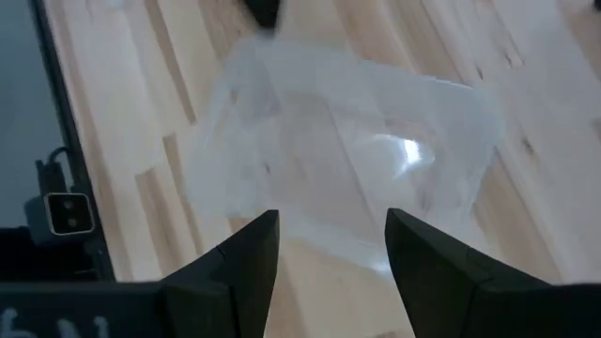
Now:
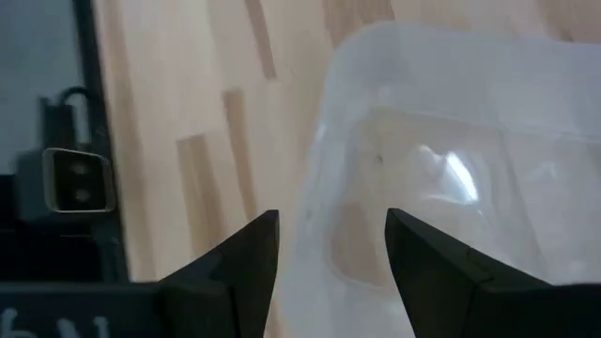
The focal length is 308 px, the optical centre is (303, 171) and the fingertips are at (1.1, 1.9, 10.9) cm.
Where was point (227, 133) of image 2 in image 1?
[168, 166]
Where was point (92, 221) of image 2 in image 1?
[84, 240]
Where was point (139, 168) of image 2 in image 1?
[112, 198]
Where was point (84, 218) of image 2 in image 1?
[77, 238]
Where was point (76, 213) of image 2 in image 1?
[71, 235]
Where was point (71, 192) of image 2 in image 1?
[66, 221]
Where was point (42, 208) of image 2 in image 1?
[48, 234]
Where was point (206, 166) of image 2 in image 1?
[157, 190]
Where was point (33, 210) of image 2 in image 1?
[40, 237]
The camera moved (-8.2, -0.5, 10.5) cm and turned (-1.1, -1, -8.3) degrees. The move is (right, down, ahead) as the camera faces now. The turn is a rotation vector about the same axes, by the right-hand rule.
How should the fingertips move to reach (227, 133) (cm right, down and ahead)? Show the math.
Same point in image 1: (168, 166)
Lens distortion: small
With the camera's turn undone = (168, 166) rotated by (1.1, 1, 8.3) degrees = (177, 141)
Shift in x = 177 - 227 = -50 px
Pixels from centre = 177 - 303 = -126 px
Depth = (focal length * move right - pixels from centre * move ahead) / shift = (308 * (-8.2) - (-126) * 10.5) / (-50) = (-2525.6 - (-1323)) / (-50) = -1202.6 / (-50) = 24.1 cm
Right of the camera = (x - centre x) * depth / focal length = (227 - 303) * 24.1 / 308 = -5.9 cm
Down from the camera = (y - centre y) * depth / focal length = (133 - 171) * 24.1 / 308 = -3.0 cm
Offset = (right, down, depth) - fingertips = (-5.9, -3.0, 24.1) - (1.1, 1.9, 10.9) = (-7.0, -4.9, 13.2) cm
Is that point where the fingertips would close? no
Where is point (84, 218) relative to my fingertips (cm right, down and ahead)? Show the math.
Same point in image 1: (77, 238)
Lens distortion: small
With the camera's turn undone = (77, 238) rotated by (1.1, 1, 8.3) degrees = (79, 199)
Shift in y = 199 - 218 = -19 px
Pixels from centre = 199 - 171 = 28 px
Depth = (focal length * move down - pixels from centre * move ahead) / shift = (308 * (-0.5) - 28 * 10.5) / (-19) = (-154 - 294) / (-19) = -448 / (-19) = 23.6 cm
Right of the camera: about -17.0 cm
Down from the camera: about 3.7 cm
Offset = (right, down, depth) - fingertips = (-17.0, 3.7, 23.6) - (1.1, 1.9, 10.9) = (-18.1, 1.8, 12.7) cm
Is that point where the fingertips would close? no
